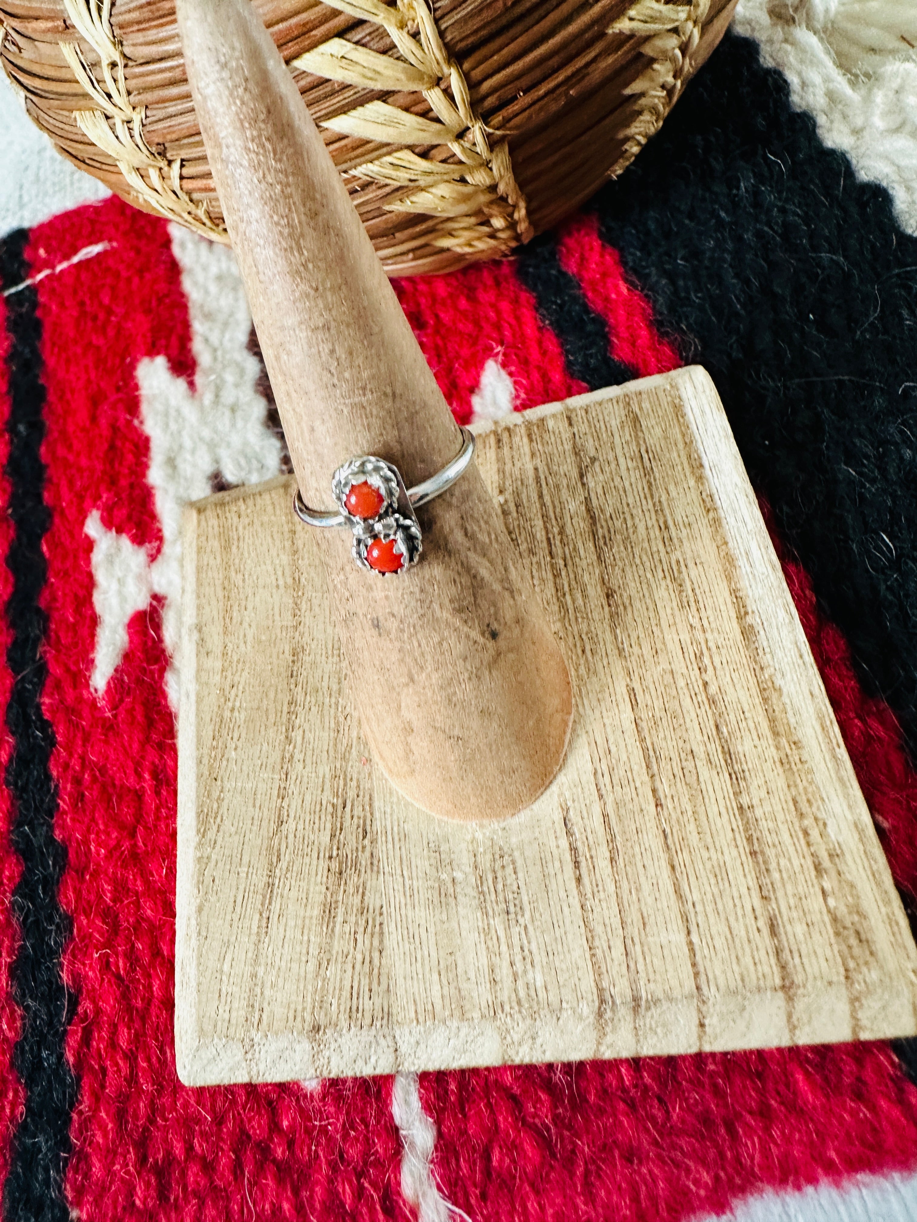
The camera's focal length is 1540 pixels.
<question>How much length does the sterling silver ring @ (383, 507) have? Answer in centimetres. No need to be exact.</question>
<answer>The estimate for the length of the sterling silver ring @ (383, 507) is 2 cm.</answer>
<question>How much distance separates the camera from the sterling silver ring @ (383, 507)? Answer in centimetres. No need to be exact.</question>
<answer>Measured from the camera, the sterling silver ring @ (383, 507) is 17 cm away.</answer>
